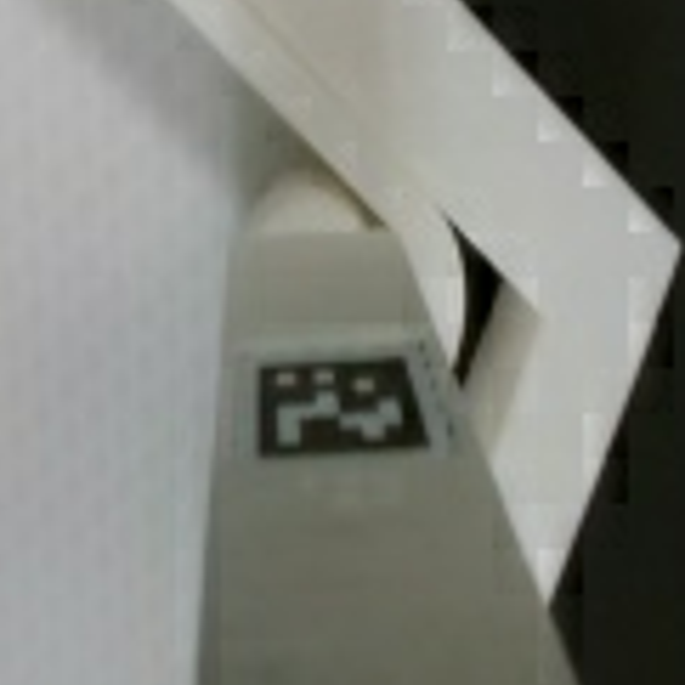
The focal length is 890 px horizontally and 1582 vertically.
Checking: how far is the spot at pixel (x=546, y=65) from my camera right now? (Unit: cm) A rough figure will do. 20 cm
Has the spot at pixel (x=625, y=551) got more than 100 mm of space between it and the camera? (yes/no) yes
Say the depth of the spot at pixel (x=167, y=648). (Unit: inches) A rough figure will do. 8 in
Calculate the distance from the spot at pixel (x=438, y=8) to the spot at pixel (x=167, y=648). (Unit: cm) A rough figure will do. 10 cm
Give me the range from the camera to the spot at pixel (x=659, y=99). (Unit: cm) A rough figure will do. 20 cm
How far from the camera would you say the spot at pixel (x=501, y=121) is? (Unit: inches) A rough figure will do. 7 in
